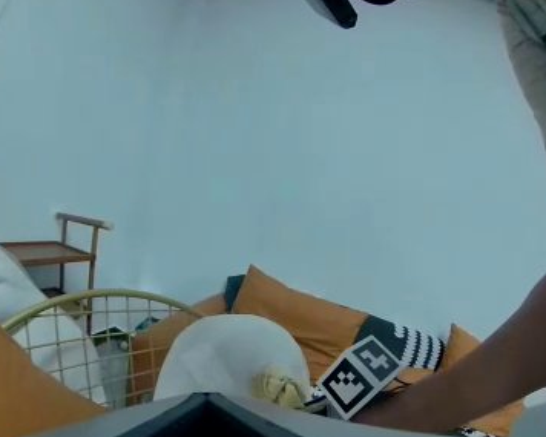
How much distance lies between the surface at <60, 420> and the surface at <296, 115>, point to point?
Answer: 50.4 inches
how far away is the surface at <85, 166> from the camera in this shot
Answer: 33.6 inches
Estimate the true distance between the surface at <391, 305> and the surface at <305, 193>.
Answer: 24.4 inches
quick q: the surface at <296, 115> under 57 inches from the cam?
Answer: Yes
